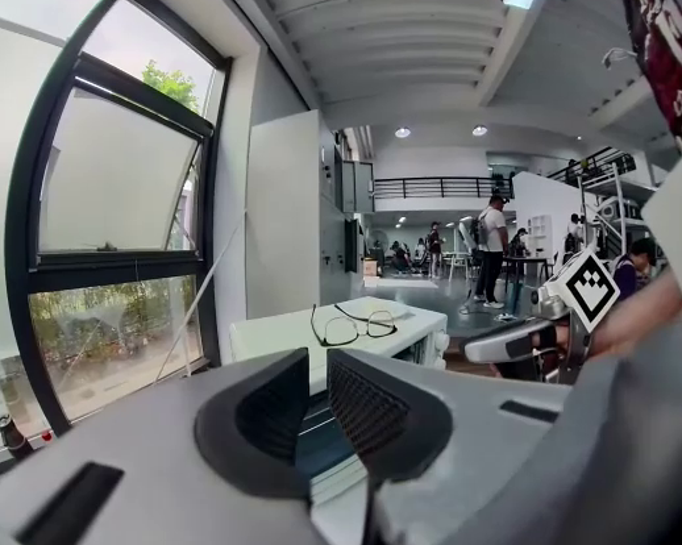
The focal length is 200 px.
distance from camera to the point at [273, 220]:
90.9 cm
nearer item, the point at [195, 213] vs the point at [411, 219]:
the point at [195, 213]
camera depth of the point at [307, 145]:
83.0 cm
the point at [481, 191] camera depth:
531.7 cm
